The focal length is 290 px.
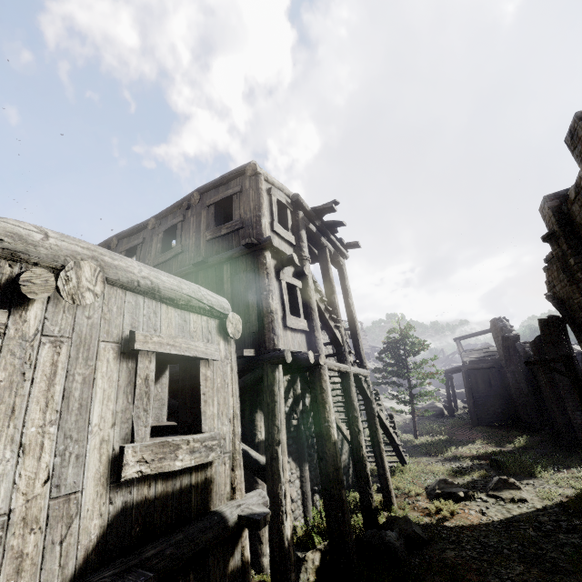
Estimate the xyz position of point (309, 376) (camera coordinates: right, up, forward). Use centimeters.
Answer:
(52, -237, 812)

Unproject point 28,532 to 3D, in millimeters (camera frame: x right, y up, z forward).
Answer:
(-1884, -1734, 2090)

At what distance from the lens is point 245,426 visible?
8.47 metres

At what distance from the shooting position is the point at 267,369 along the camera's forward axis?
245 inches

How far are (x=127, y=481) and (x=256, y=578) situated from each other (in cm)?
656

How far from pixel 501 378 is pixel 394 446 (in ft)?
57.6

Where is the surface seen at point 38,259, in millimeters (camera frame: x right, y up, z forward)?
(-2227, 277, 2568)

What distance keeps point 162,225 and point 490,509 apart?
1478 centimetres

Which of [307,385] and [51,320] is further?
[307,385]

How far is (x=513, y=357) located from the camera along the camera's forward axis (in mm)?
22203

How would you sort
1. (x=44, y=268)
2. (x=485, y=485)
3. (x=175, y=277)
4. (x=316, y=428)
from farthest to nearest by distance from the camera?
(x=485, y=485)
(x=316, y=428)
(x=175, y=277)
(x=44, y=268)

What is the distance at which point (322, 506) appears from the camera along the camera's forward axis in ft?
34.1

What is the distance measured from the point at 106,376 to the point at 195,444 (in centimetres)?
132

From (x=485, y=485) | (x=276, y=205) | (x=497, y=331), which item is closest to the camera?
(x=276, y=205)

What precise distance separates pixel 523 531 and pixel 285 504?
8095 mm

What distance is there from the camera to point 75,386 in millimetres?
2584

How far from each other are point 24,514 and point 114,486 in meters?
0.66

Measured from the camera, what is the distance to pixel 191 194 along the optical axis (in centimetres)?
959

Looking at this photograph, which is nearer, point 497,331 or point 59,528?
point 59,528

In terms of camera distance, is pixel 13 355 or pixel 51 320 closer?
pixel 13 355

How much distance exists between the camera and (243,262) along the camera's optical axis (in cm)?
756

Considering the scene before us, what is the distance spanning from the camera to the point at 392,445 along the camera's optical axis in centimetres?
1330

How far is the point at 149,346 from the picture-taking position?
321 cm
